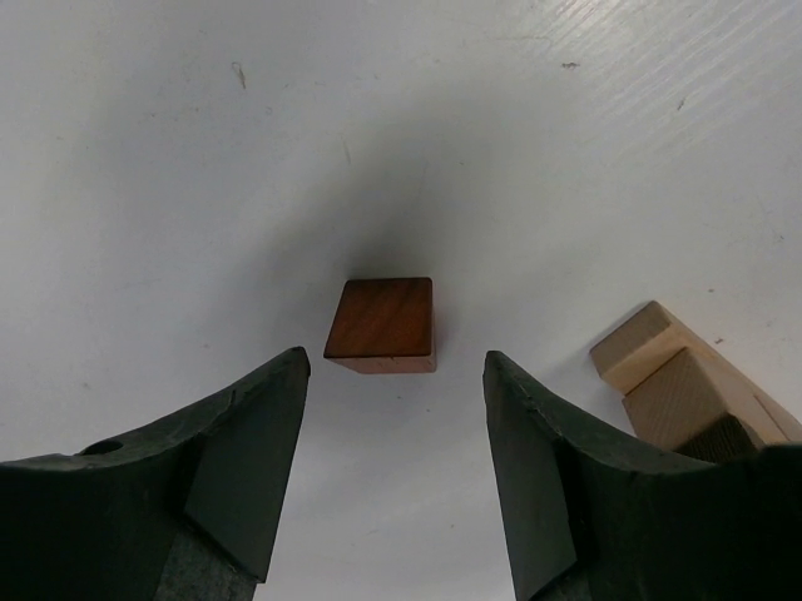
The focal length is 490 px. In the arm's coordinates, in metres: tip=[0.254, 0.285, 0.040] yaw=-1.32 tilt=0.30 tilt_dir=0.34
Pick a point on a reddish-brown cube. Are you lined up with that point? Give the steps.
Reddish-brown cube: pixel (382, 326)
Where the gripper would land: (393, 358)
Error right in the picture ≈ -0.003 m
Error up in the picture ≈ 0.013 m
Picture right, in the arm's axes = (cos(yaw), sin(yaw)) = (cos(-1.32), sin(-1.32)) = (0.248, -0.969)
Picture up, in the arm's axes = (-sin(yaw), cos(yaw)) = (0.969, 0.248)
Move = error right * picture right + error up * picture up = -0.003 * (0.248, -0.969) + 0.013 * (0.969, 0.248) = (0.012, 0.006) m
New position = tip + move = (0.254, 0.285) + (0.012, 0.006) = (0.266, 0.291) m
Distance to move = sqrt(0.012^2 + 0.006^2) = 0.013 m
Lined up (within 0.02 m)? 0.013 < 0.02, so yes
